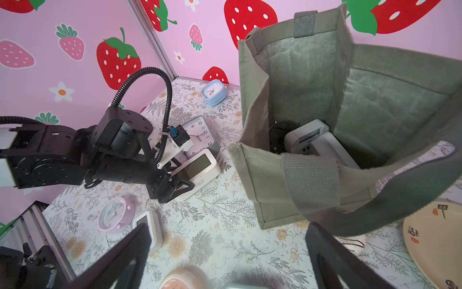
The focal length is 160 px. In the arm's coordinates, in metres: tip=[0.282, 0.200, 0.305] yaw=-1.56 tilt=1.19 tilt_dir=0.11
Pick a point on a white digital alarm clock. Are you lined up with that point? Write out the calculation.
White digital alarm clock: at (200, 165)
Where the gripper would land if lowered straight down: (262, 274)
Error right in the picture ≈ -0.135 m
Error up in the picture ≈ 0.213 m
Picture right, in the arm's axes = (cos(yaw), sin(yaw)) = (cos(-1.56), sin(-1.56)) = (0.011, -1.000)
Picture up, in the arm's axes = (-sin(yaw), cos(yaw)) = (1.000, 0.011)
Move = error right · picture right + error up · picture up = -0.135 · (0.011, -1.000) + 0.213 · (1.000, 0.011) = (0.212, 0.137) m
Target = tip + move = (0.282, 0.200) + (0.212, 0.137) = (0.494, 0.337) m
Distance to move = √(0.212² + 0.137²) = 0.252 m
Lined up (within 0.02 m)? 0.252 ≥ 0.02, so no
